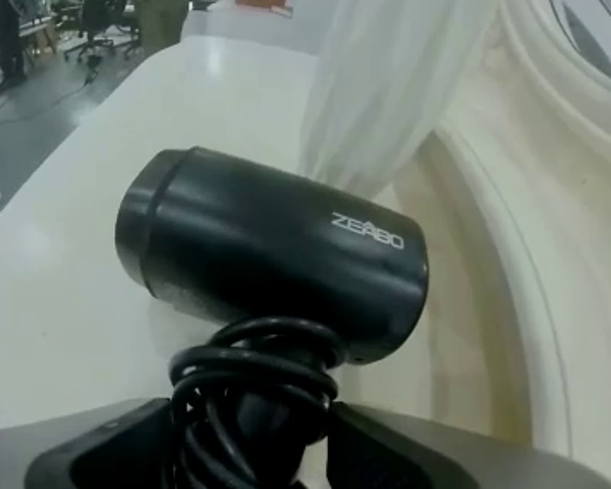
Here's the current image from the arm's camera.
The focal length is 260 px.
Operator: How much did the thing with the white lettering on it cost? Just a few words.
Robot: Can't tell from the photo.
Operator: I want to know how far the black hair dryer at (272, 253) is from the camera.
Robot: The black hair dryer at (272, 253) lies at roughly 9.9 cm from the camera.
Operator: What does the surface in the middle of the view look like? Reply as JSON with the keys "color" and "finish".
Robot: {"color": "off-white", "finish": "smooth and slightly glossy"}
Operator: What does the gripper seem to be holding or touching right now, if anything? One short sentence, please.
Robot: It seems to be gripping a black hair dryer by its cord-wrapped handle.
